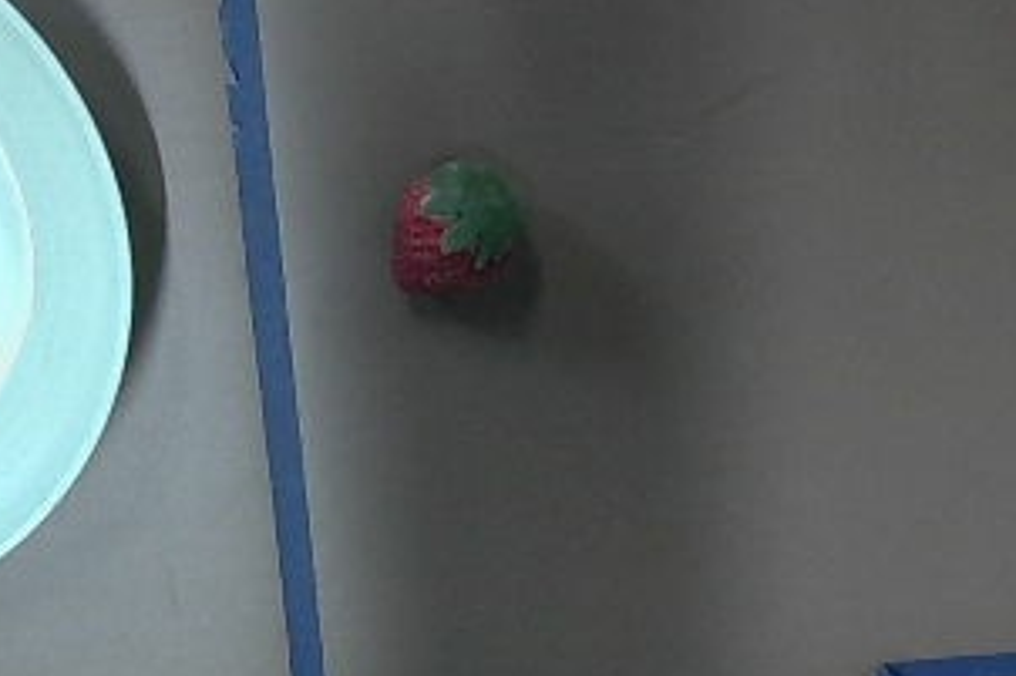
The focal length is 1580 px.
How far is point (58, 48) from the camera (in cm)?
40.7
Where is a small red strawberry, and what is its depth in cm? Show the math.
Pixel: (462, 220)
Opposite edges: (395, 228), (523, 228)
Span in the image = 523 - 395 = 128 px
Physical span: about 3.4 cm
Depth = focal length * physical span / span in the image = 1580 * 3.4 / 128 = 42.0 cm
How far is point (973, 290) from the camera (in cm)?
42.6
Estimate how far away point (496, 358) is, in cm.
43.2
